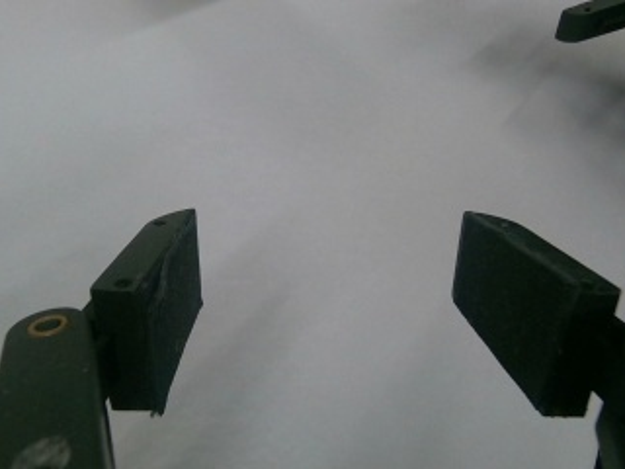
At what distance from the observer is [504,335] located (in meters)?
0.089

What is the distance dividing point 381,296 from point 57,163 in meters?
0.147

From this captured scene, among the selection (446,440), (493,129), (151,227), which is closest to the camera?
(151,227)

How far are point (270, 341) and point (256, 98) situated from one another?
5.18 inches

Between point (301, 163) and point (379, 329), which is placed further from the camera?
point (301, 163)

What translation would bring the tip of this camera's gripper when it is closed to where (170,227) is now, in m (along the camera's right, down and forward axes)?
(-0.034, -0.004, -0.020)

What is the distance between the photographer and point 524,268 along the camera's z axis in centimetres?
8.5

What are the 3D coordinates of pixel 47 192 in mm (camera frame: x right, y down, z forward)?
(-104, -17, 160)

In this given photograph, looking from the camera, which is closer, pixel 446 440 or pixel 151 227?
pixel 151 227

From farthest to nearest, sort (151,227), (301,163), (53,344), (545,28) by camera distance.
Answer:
(545,28) → (301,163) → (151,227) → (53,344)

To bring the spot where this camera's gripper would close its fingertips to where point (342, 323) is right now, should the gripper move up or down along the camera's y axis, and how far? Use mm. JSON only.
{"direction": "down", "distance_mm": 34}

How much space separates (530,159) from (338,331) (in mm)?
183

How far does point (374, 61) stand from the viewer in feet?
0.908

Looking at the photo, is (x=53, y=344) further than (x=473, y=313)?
No

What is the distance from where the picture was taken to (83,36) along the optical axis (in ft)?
0.689

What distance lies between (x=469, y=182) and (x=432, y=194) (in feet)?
0.096

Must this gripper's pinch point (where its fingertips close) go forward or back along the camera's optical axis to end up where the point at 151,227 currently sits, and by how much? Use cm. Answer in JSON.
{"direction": "back", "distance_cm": 1.9}

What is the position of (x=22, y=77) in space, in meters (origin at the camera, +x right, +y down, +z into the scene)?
(-0.133, -0.072, 0.185)

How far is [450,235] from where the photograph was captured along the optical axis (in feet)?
0.709

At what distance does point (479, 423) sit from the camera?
16.8 cm

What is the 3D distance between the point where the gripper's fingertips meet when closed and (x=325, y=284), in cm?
6.9

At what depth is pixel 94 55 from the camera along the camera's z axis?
20.5cm

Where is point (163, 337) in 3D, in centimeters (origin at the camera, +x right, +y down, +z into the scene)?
(-2.8, 1.9, 7.7)

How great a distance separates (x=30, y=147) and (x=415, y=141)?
0.633 feet

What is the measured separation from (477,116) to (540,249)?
21.7 centimetres

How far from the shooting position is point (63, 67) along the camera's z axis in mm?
195

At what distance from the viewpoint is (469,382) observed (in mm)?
176
